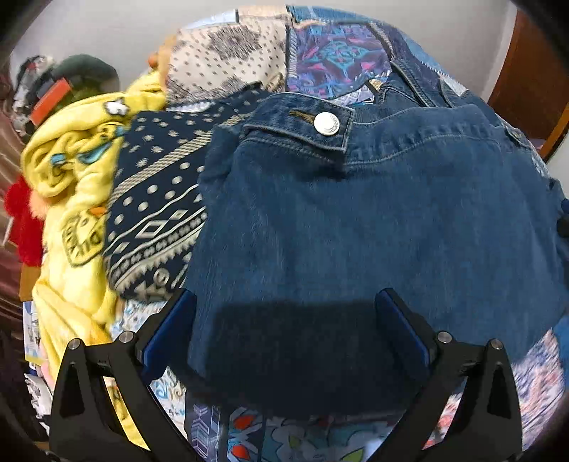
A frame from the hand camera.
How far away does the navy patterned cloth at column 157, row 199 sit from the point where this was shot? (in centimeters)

16.9 centimeters

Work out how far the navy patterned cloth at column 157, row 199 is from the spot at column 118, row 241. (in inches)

2.0 inches

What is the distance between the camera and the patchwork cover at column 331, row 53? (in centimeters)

29.2 centimeters

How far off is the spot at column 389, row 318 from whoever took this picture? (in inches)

3.5 inches

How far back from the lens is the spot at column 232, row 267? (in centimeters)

12.2 centimeters

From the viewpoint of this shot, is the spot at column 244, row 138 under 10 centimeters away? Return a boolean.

false

